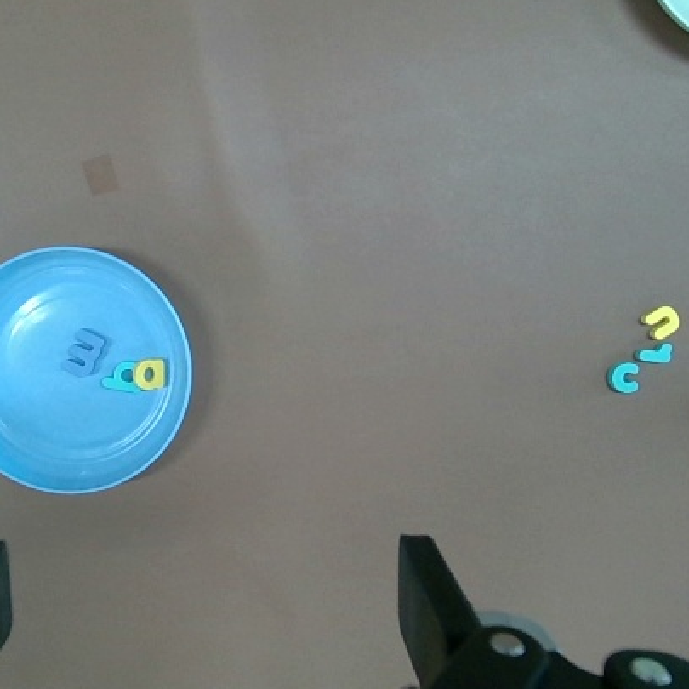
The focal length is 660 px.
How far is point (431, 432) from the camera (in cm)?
54.7
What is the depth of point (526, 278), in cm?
53.7
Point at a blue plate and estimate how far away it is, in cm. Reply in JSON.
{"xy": [63, 318], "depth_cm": 53.8}
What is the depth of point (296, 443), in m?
0.548
